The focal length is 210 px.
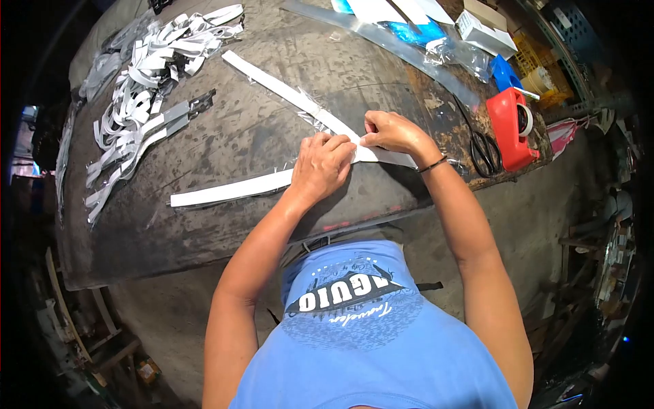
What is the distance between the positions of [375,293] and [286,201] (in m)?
0.205

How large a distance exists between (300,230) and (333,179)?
11.9cm

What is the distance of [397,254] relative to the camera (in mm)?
449

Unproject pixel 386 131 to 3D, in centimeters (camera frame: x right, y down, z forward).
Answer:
(9.6, -12.7, 32.4)

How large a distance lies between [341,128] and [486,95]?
0.457 meters

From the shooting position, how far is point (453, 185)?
0.892 ft

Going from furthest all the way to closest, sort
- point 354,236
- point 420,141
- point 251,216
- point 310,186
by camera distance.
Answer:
point 354,236 > point 251,216 > point 310,186 > point 420,141

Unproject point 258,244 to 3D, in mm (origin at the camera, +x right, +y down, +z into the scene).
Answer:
(-110, 57, 309)

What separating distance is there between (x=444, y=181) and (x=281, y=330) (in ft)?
1.029

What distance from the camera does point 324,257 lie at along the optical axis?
415 millimetres

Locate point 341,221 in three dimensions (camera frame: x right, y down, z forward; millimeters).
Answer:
(23, 25, 395)

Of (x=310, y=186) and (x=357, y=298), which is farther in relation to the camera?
(x=310, y=186)

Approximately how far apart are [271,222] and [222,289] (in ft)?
0.450

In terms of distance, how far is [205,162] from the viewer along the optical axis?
15.45 inches

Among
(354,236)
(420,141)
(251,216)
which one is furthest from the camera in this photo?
(354,236)

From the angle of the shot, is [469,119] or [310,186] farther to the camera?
[469,119]

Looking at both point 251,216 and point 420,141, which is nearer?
point 420,141

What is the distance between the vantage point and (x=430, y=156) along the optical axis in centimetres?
28.7

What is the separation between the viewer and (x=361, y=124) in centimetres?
40.8

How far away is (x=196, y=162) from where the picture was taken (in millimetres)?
392

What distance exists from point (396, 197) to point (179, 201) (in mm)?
464

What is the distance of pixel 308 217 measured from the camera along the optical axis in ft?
1.296

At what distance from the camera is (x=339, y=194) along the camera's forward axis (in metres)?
0.398
